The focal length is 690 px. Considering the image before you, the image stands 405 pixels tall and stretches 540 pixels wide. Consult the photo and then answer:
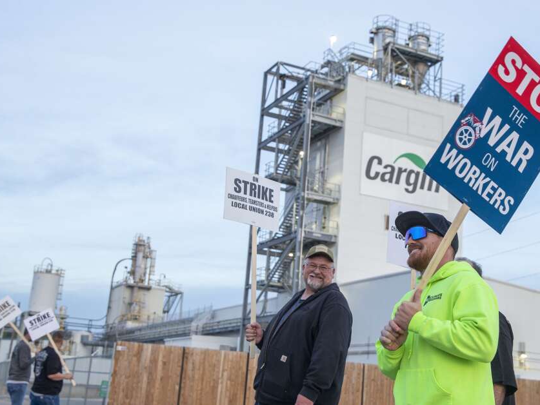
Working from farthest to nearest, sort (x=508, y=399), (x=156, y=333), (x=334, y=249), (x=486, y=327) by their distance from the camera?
(x=156, y=333), (x=334, y=249), (x=508, y=399), (x=486, y=327)

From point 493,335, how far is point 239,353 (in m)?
14.4

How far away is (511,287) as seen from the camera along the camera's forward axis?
25901mm

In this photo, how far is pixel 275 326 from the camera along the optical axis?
5.72 meters

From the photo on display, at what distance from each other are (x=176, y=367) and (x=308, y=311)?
11.9 meters

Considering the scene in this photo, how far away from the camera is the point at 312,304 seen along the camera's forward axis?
5.53 meters

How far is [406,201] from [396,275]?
34.8 feet

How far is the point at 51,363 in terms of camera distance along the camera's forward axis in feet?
32.0

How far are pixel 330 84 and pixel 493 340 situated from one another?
115 ft

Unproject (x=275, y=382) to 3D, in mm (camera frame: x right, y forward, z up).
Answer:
(40, 5321, -1394)

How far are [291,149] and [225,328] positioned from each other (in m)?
11.7

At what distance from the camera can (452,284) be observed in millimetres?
3692

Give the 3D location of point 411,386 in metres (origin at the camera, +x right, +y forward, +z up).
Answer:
(0.76, 3.66, -0.99)

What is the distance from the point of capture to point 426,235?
400 centimetres

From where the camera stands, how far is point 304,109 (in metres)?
37.3

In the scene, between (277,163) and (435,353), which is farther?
(277,163)

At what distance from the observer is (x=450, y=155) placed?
4135mm

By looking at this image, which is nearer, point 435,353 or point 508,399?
point 435,353

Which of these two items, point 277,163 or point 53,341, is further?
point 277,163

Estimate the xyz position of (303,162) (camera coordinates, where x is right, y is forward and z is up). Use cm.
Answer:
(177, 3613, 209)

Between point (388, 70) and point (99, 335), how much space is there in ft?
119

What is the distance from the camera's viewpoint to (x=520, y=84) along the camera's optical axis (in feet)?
13.4

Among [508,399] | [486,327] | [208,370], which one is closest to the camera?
[486,327]
